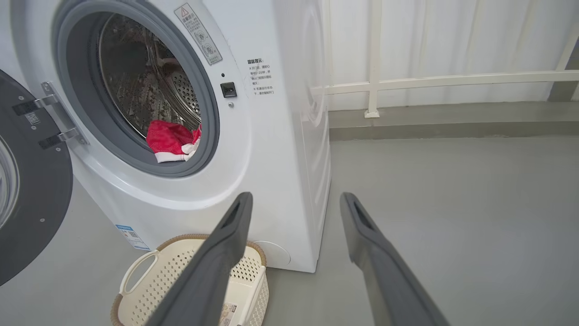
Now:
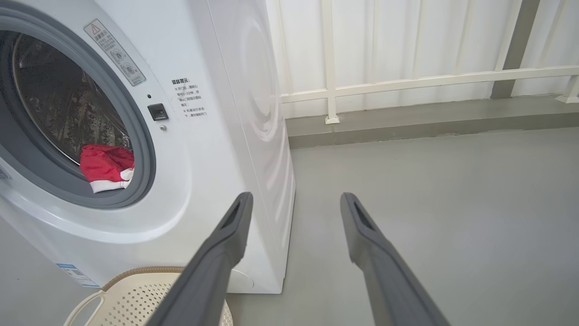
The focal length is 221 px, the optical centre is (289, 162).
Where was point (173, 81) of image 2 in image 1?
[248, 61]
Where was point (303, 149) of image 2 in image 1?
[340, 141]
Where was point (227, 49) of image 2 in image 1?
[294, 34]
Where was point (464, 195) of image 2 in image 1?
[511, 199]
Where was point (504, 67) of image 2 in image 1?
[566, 67]
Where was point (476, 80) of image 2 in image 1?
[534, 80]
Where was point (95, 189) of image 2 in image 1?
[159, 159]
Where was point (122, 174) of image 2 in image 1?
[183, 147]
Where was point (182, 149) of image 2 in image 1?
[245, 126]
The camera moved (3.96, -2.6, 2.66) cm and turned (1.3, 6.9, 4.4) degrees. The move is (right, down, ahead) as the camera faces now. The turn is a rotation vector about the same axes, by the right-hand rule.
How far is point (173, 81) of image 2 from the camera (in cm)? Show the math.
Same point in image 1: (248, 61)
Lens distortion: small
With the camera's turn undone = (248, 61) rotated by (-1.3, -6.9, -4.4) degrees = (213, 68)
Parallax in x = 213 - 173 = 40 px
Pixels from centre = 213 - 289 = -76 px
Depth = (focal length * move right - pixels from centre * move ahead) / parallax = (221 * 3.96 - (-76) * 2.66) / 40 = (875.16 - (-202.16)) / 40 = 1077.32 / 40 = 26.9 cm
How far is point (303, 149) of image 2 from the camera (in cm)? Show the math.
Same point in image 1: (340, 141)
Lens distortion: small
With the camera's turn undone = (340, 141) rotated by (-1.3, -6.9, -4.4) degrees = (311, 144)
Parallax in x = 311 - 303 = 8 px, too small to triangulate
Depth by eye ~ 111.2 cm
